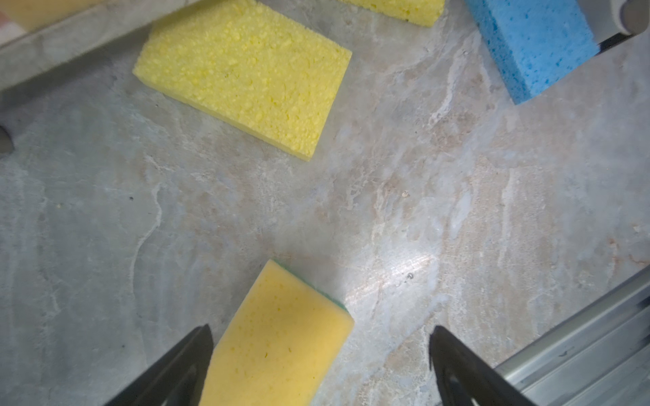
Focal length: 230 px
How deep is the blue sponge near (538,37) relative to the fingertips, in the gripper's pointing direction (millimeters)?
That'd be 159 mm.

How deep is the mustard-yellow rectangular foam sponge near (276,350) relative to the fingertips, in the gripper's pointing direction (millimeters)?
That'd be 28 mm.

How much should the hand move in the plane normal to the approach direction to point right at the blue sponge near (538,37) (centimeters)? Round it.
To center the blue sponge near (538,37) on the tool axis, the gripper moves 18 cm to the right and 12 cm up.

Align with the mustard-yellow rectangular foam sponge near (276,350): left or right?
Left.

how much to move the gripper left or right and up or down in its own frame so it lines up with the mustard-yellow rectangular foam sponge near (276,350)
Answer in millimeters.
Move 28 mm to the left and 54 mm down.

